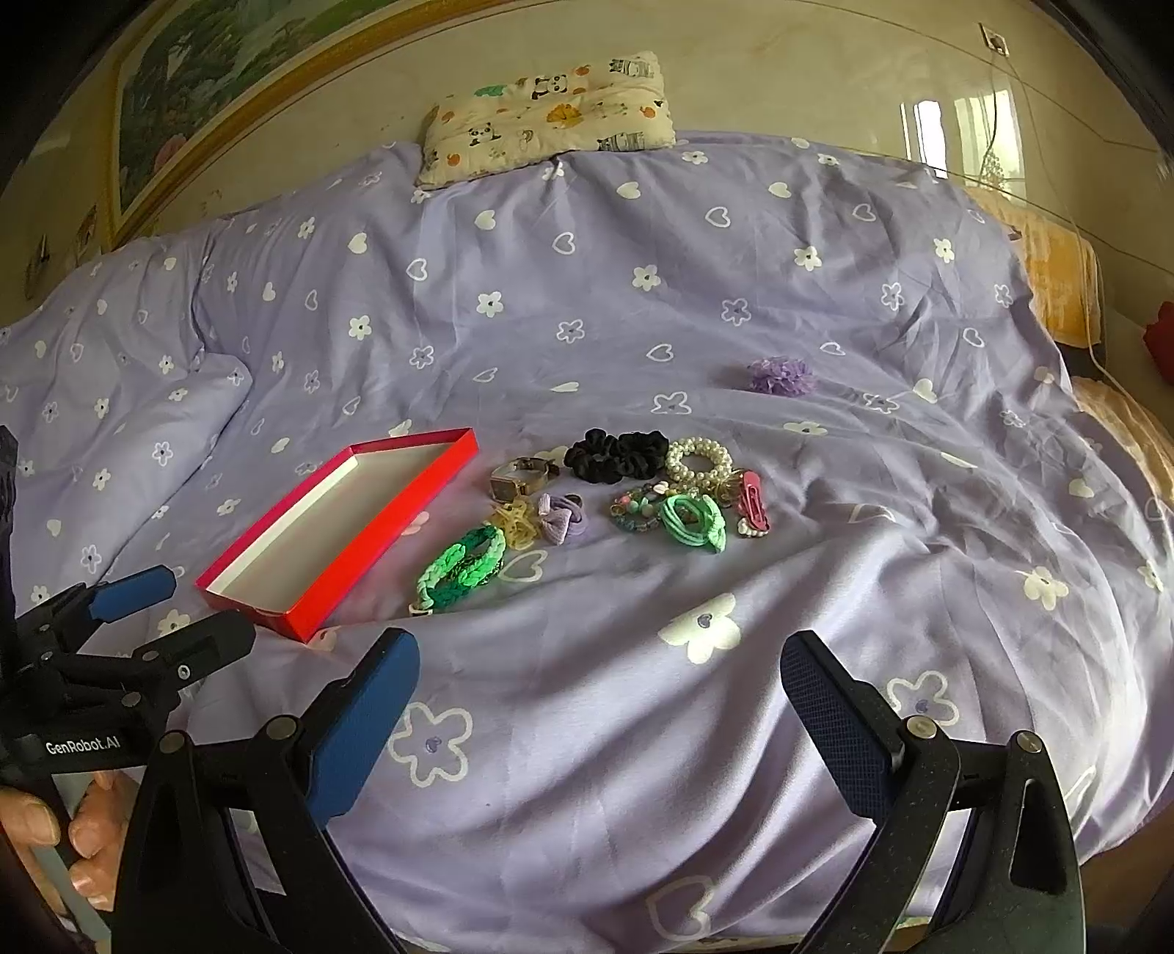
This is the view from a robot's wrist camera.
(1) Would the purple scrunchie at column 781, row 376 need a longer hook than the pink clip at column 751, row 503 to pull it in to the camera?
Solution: yes
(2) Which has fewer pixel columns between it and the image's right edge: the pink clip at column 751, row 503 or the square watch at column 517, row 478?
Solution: the pink clip
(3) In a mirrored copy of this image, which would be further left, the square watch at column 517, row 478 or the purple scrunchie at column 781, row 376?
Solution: the purple scrunchie
